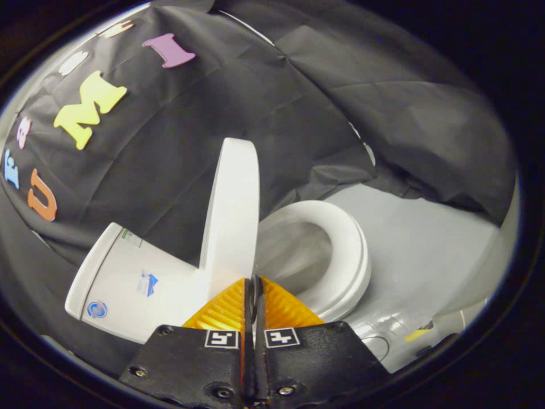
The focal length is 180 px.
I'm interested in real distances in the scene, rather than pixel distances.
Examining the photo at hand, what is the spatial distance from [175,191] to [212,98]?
1.875 ft

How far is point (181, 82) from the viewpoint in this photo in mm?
570

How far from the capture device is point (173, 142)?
72.3cm

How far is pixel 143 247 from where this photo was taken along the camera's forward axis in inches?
17.08

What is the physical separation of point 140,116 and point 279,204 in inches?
38.41

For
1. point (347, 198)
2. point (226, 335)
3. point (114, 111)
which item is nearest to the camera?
point (226, 335)

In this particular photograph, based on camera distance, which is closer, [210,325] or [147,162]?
[210,325]

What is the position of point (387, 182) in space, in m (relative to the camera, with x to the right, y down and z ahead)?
(0.645, -0.143, 0.862)

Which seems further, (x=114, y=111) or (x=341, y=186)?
(x=341, y=186)

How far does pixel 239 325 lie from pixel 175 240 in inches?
42.98

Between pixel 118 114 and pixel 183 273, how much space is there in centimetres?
85.0

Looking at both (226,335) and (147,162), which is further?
(147,162)

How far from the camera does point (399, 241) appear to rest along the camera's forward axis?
0.575 meters

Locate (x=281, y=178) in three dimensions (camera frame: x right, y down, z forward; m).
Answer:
(0.056, -0.176, 1.058)

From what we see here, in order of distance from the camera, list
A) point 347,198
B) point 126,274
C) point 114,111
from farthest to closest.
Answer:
point 347,198 → point 114,111 → point 126,274

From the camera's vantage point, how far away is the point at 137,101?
521mm

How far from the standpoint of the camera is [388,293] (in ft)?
1.445

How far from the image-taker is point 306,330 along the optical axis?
6.4 centimetres

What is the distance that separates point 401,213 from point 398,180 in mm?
265

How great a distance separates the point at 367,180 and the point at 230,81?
967 mm

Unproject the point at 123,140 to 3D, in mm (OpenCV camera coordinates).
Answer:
(-682, -358, 585)

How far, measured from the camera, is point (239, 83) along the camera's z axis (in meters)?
0.678

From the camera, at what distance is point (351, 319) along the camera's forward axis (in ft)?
1.439
